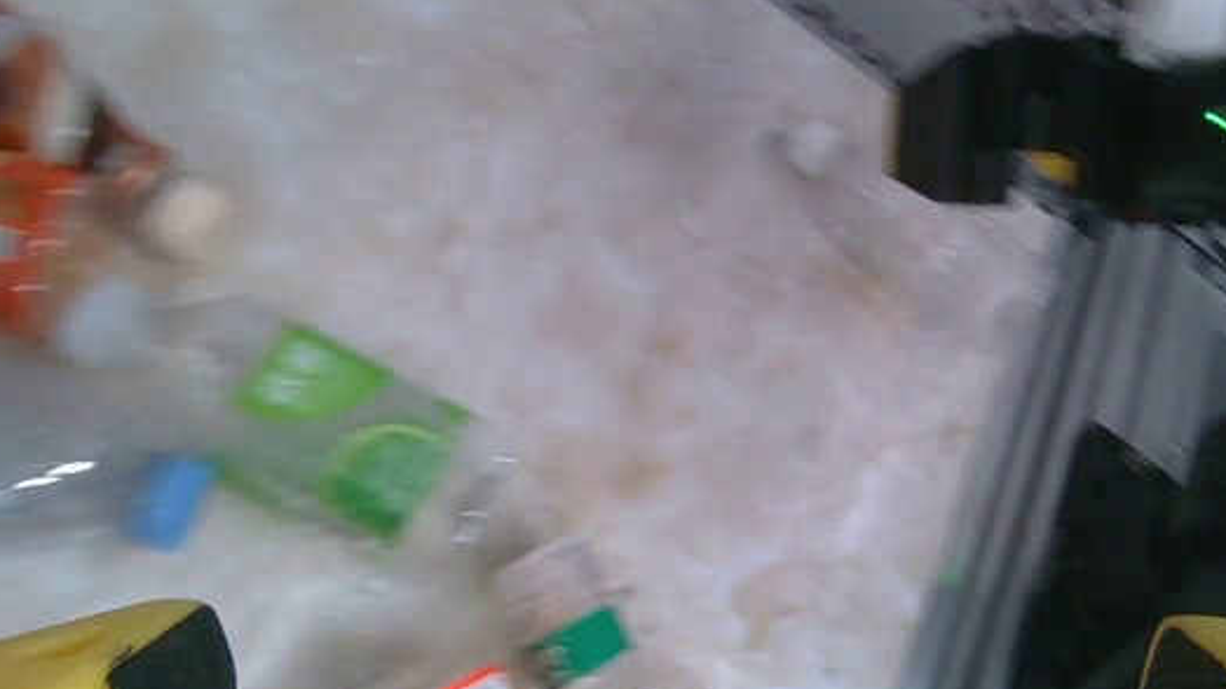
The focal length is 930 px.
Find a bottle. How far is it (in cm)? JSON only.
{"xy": [29, 258], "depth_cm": 30.0}
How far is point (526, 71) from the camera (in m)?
0.495
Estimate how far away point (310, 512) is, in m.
0.317
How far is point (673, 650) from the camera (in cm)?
38.5
